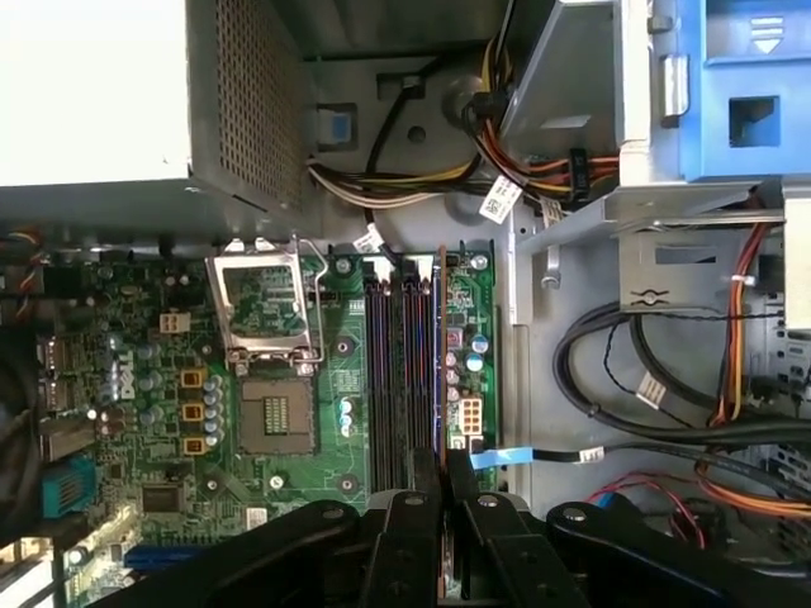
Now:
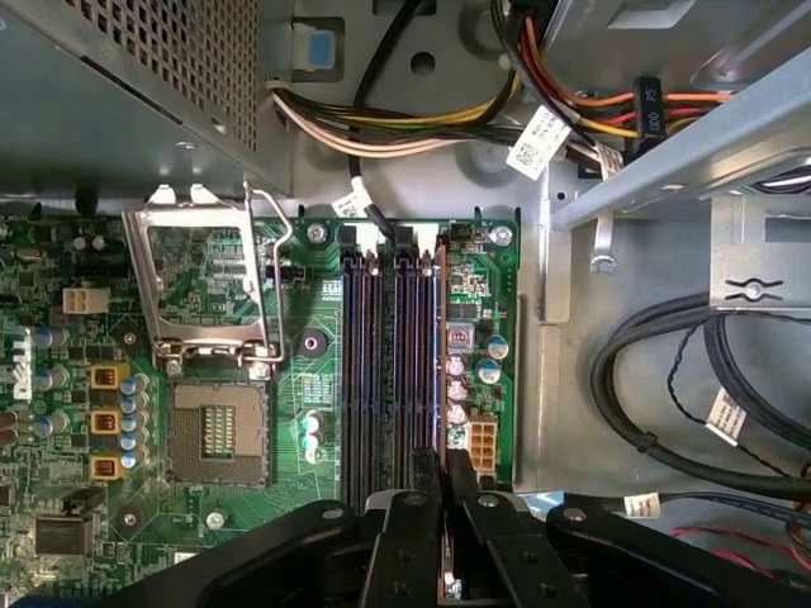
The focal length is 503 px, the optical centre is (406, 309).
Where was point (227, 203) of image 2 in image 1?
[279, 248]
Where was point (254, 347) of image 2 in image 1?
[301, 352]
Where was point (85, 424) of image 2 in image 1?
[175, 415]
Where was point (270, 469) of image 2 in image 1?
[316, 442]
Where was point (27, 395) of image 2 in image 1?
[131, 395]
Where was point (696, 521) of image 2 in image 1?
[636, 468]
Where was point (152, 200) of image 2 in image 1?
[227, 250]
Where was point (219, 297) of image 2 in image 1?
[272, 315]
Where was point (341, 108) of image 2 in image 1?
[357, 174]
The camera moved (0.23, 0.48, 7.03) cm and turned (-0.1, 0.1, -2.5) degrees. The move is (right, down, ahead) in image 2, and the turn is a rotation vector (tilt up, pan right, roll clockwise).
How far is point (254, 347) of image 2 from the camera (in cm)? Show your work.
In image 1: (301, 352)
Lens distortion: small
With the camera's turn undone = (301, 352) rotated by (0.1, -0.1, 2.5) degrees = (298, 346)
Disparity in x = 298 − 254 = 44 px
Pixels from centre = 298 − 406 = -108 px
Depth = (focal length × move right − pixels from centre × move ahead) ÷ disparity = (503 × 0.23 − (-108) × 7.03) ÷ 44 = (115.69 − (-759.24)) ÷ 44 = 874.93 ÷ 44 = 19.9 cm
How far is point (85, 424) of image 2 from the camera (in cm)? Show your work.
In image 1: (175, 415)
Lens distortion: small
With the camera's turn undone = (175, 415) rotated by (0.1, -0.1, 2.5) degrees = (170, 404)
Disparity in x = 170 − 85 = 85 px
Pixels from centre = 170 − 406 = -236 px
Depth = (focal length × move right − pixels from centre × move ahead) ÷ disparity = (503 × 0.23 − (-236) × 7.03) ÷ 85 = (115.69 − (-1659.08)) ÷ 85 = 1774.77 ÷ 85 = 20.9 cm
